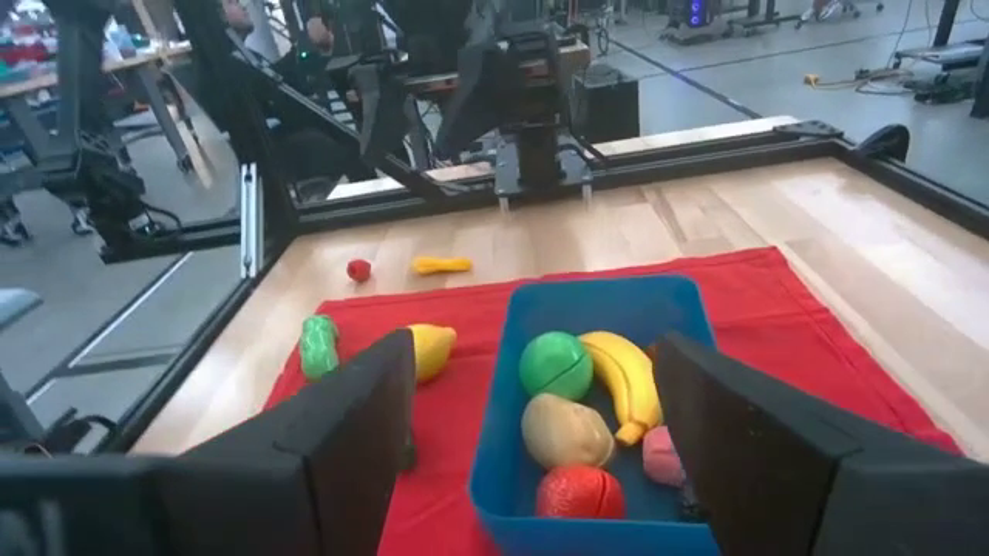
### With a reach of 10 centimeters from the fingertips, would the gripper be unable to touch the banana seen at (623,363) without moving the arm?
a. No b. Yes
b

### Advancing 9 centimeters: do the gripper fingertips stop short of the green ball?
a. No b. Yes
b

### Determine whether the green ball lies to the left or right of the gripper fingers in image coordinates.
a. right b. left
a

